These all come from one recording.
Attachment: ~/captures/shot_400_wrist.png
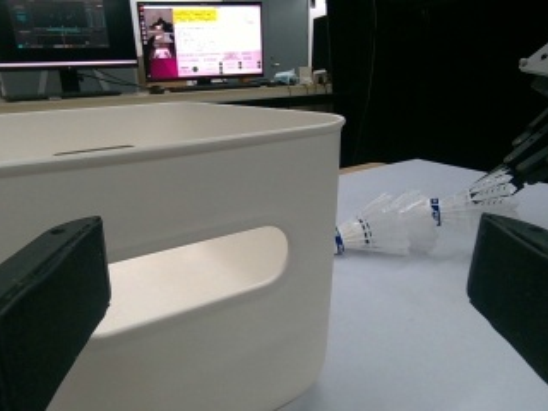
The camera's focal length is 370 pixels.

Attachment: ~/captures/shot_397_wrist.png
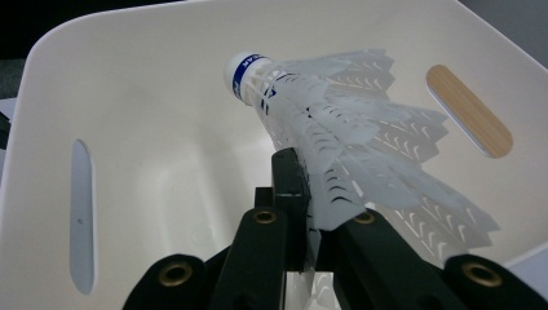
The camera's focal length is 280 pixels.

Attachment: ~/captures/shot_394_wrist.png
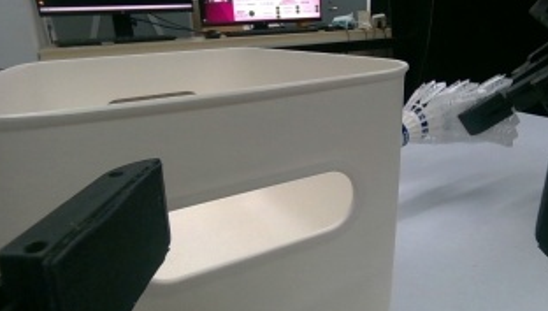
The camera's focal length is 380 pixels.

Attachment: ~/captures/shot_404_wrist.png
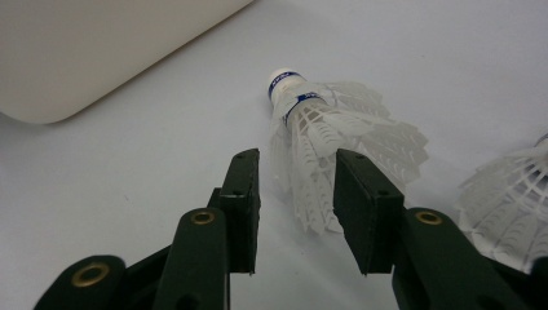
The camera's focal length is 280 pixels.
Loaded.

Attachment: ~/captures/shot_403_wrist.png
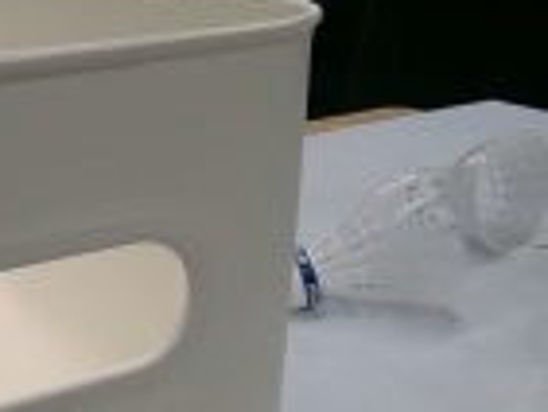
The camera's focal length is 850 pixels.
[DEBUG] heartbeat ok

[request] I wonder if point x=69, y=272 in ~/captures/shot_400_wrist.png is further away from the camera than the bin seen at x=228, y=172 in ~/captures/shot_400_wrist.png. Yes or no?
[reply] No.
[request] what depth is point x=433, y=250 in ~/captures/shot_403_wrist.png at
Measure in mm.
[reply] 398
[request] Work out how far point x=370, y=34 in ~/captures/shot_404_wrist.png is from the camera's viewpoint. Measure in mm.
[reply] 228
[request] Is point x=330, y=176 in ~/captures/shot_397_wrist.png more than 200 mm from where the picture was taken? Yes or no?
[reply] No.
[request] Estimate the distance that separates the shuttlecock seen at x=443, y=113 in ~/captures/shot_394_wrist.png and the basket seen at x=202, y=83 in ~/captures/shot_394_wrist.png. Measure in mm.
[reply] 225
